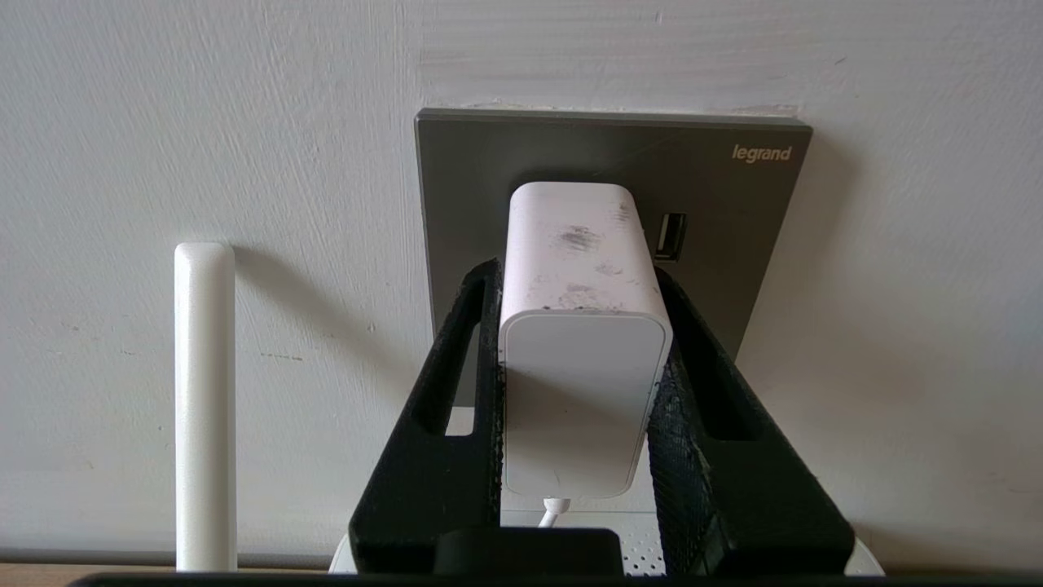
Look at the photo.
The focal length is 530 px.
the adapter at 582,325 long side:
3 in
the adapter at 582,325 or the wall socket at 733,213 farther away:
The wall socket
